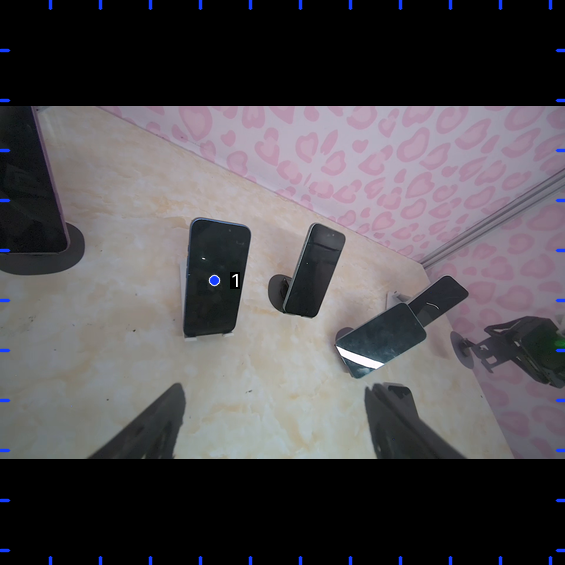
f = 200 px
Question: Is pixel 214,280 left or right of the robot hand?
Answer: Left, as far as I can tell.

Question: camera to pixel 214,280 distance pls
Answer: I'd estimate 24.7 cm.

